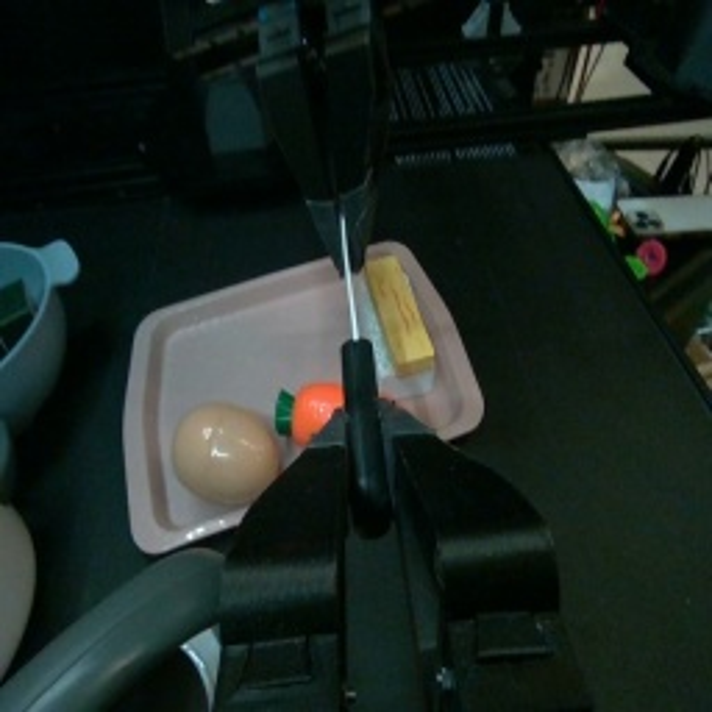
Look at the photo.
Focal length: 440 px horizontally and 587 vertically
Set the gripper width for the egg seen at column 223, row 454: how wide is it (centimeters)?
6.5 centimeters.

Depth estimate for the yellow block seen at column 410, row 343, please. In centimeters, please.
31.9 centimeters.

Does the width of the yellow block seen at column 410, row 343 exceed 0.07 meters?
No.

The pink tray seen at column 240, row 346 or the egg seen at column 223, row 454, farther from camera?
The pink tray.

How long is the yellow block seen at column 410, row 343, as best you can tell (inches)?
3.6 inches.

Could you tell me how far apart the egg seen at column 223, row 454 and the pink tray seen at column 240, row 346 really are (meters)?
0.116 meters.

